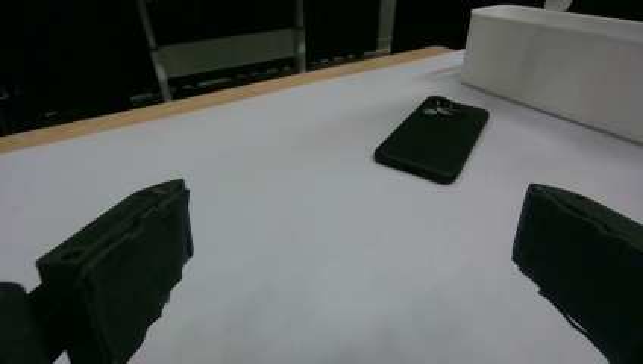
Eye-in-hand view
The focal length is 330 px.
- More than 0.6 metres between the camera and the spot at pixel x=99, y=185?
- no
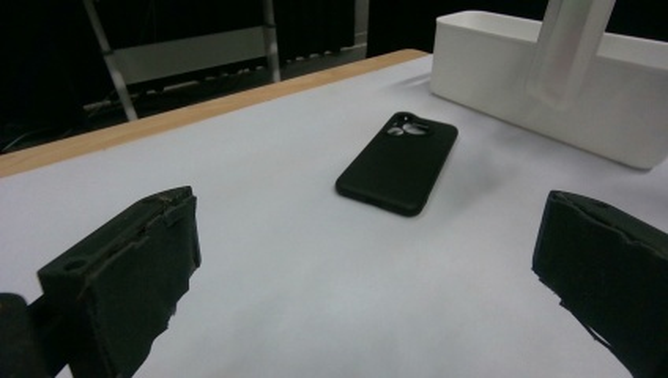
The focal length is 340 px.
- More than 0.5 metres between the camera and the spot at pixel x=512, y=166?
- no
